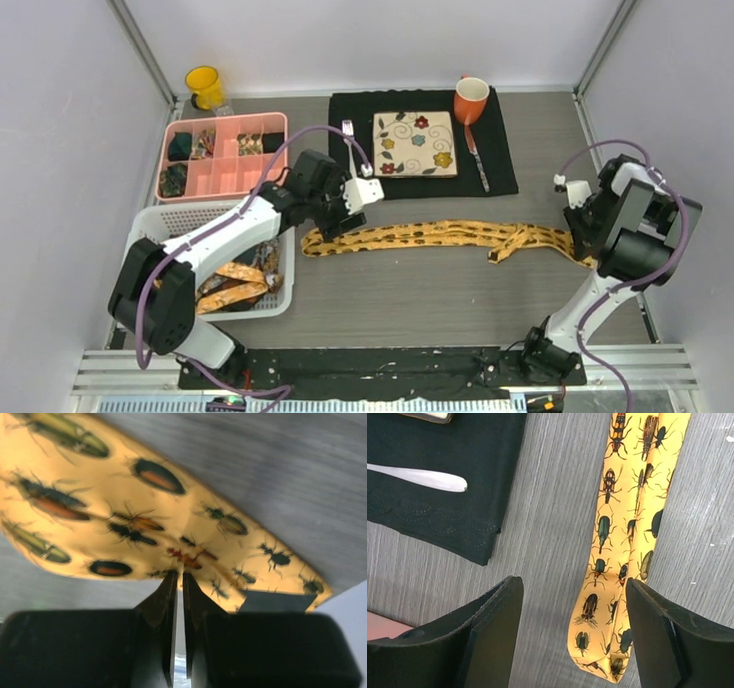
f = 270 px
Quick sanity check: is the spoon @ x=421, y=477 closer than 0.1 meters to the end effector tips?
(A) Yes (B) No
(B)
